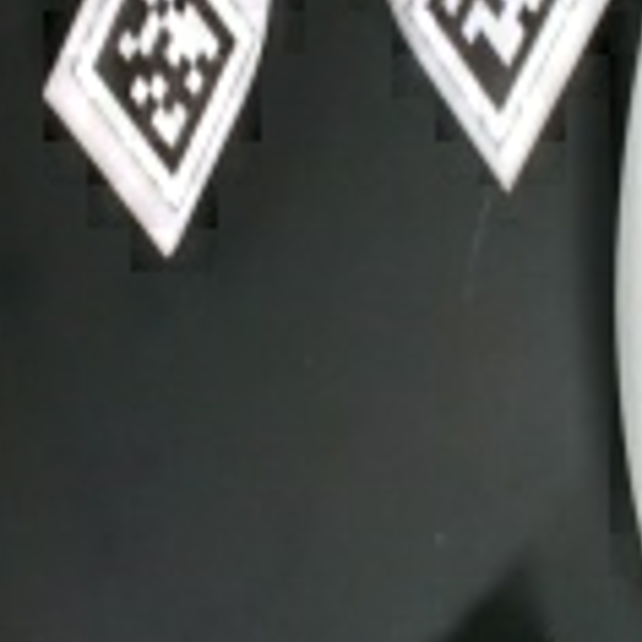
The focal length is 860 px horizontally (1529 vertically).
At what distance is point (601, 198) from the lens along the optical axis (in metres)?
0.187

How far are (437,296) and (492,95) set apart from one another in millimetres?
27

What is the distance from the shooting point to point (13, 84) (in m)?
0.167

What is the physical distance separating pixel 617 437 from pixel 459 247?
0.045 meters

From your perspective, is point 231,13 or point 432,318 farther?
point 432,318

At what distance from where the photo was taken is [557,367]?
0.190 meters

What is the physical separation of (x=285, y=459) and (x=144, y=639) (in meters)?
0.039

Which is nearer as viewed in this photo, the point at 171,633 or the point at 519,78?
the point at 519,78

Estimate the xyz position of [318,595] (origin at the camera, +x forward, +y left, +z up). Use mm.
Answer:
(196, 1, -35)

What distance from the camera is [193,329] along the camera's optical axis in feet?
0.594

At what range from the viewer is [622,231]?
0.187m

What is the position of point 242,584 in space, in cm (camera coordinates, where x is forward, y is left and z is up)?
(19.4, 1.8, -3.3)

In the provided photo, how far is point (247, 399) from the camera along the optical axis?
0.608 ft

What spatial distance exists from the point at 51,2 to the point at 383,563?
9.9cm

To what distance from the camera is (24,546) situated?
0.610 feet

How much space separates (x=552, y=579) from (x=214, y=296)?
86 mm

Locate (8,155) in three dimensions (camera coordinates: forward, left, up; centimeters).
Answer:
(16.9, 6.3, 1.9)

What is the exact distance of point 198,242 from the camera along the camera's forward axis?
0.178 m

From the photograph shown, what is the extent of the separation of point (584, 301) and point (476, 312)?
2.4cm

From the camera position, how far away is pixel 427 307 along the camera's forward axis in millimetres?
186

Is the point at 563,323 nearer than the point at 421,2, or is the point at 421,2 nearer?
the point at 421,2
